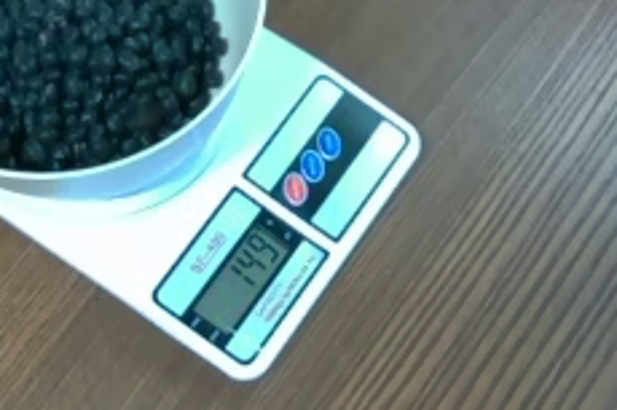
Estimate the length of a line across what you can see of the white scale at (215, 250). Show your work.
True span ~ 15.0 cm
Edge pixels: (106, 287), (280, 39)
Span in pixels = sqrt((280 - 106)**2 + (287 - 39)**2) = 303 px
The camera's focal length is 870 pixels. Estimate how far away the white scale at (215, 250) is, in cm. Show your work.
Depth = focal length * true span / span in pixels = 870 * 15.0 / 303 = 43.1 cm
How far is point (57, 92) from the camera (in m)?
0.378
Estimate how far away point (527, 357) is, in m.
0.417
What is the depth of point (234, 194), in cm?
40.9
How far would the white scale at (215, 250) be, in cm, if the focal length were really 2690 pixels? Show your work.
Depth = focal length * true span / span in pixels = 2690 * 15.0 / 303 = 133.2 cm
